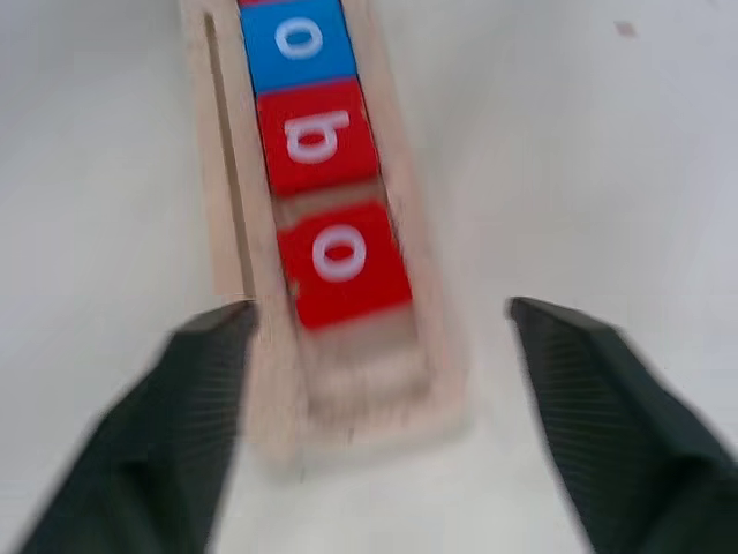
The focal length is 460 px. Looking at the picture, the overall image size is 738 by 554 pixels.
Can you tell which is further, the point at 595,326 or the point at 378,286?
the point at 378,286

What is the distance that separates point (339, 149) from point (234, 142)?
0.03 m

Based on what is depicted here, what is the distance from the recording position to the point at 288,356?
0.12 metres

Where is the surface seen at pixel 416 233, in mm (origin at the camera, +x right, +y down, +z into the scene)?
(16, -13, 135)

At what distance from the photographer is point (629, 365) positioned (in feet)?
0.22

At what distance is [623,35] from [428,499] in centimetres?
17.5

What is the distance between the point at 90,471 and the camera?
61mm

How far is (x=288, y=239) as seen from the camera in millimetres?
124

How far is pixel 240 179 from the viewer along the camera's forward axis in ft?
0.43

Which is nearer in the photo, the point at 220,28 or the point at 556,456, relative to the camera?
the point at 556,456

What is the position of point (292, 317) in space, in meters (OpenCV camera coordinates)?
(-0.019, 0.011, 0.122)

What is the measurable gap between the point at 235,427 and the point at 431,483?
0.215ft

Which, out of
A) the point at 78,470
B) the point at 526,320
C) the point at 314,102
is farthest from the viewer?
the point at 314,102

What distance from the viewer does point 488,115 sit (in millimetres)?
157

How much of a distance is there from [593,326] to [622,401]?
1.6 centimetres

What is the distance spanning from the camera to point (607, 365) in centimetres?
6.8

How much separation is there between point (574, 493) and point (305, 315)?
0.07 meters

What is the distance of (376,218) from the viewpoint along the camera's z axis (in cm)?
12.5

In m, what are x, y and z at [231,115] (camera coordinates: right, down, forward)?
(-0.040, -0.049, 0.137)

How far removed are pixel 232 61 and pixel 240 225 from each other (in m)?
0.05

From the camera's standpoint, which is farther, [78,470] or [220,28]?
[220,28]

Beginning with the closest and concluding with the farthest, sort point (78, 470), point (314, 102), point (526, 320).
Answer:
point (78, 470) → point (526, 320) → point (314, 102)

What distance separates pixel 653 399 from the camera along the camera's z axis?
0.06m
